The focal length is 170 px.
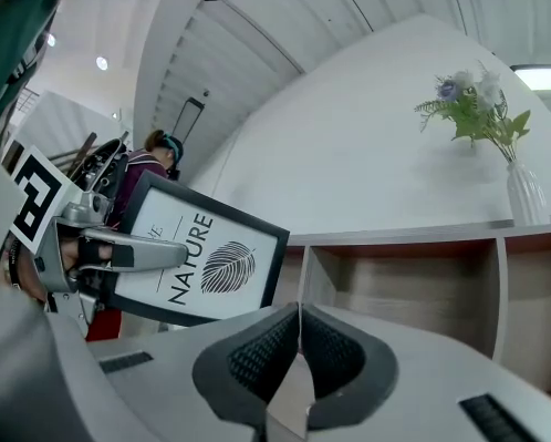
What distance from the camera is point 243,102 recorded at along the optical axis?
174.1cm

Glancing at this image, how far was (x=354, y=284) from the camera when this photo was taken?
363 millimetres

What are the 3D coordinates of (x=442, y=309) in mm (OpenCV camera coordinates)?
(310, 175, 203)

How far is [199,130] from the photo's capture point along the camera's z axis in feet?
7.43

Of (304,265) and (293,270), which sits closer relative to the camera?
(304,265)

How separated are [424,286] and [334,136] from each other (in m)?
0.60

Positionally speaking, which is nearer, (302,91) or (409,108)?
(409,108)

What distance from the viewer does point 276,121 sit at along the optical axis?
3.715 ft

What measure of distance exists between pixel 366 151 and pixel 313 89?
77.4 cm

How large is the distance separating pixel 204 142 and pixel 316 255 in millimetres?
2823

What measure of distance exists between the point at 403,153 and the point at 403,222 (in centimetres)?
21.0

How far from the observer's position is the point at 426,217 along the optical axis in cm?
28.8

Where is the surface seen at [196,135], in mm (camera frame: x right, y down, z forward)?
(-1274, -1323, 2386)

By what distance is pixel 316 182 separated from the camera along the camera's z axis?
1.970 ft

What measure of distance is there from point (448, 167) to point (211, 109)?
2.44 metres

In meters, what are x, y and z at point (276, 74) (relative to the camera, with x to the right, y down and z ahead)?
(-0.040, -1.468, 1.365)

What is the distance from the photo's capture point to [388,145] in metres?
0.41

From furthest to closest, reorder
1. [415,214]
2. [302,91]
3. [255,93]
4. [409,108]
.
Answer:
[255,93] > [302,91] > [409,108] > [415,214]

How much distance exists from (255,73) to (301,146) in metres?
1.36

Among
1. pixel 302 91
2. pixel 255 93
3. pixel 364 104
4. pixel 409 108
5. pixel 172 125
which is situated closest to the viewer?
pixel 409 108

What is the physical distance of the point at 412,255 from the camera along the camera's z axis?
0.27m

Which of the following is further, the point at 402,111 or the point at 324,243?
the point at 402,111

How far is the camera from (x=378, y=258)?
339mm
